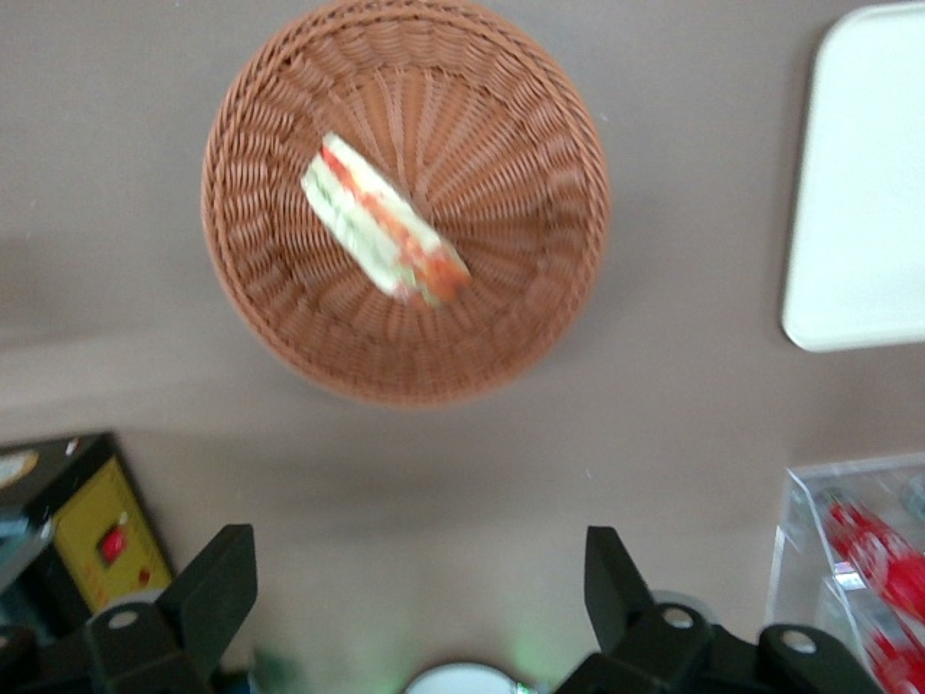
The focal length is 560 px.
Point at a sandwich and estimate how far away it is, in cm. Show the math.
Location: (383, 239)
Endpoints: (351, 253), (405, 199)
Apparent span = √((405 − 351)² + (253 − 199)²) = 76 px
True span ≈ 5.0 cm
Depth = focal length × true span / apparent span = 560 × 5.0 / 76 = 36.8 cm
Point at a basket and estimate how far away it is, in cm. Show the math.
Location: (492, 130)
Endpoints: (201, 203), (609, 203)
Apparent span = 609 − 201 = 408 px
True span ≈ 29.1 cm
Depth = focal length × true span / apparent span = 560 × 29.1 / 408 = 39.9 cm
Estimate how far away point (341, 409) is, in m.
0.523
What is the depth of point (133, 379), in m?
0.505
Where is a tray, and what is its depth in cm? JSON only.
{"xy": [869, 188], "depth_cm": 45.6}
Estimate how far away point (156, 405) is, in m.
0.516
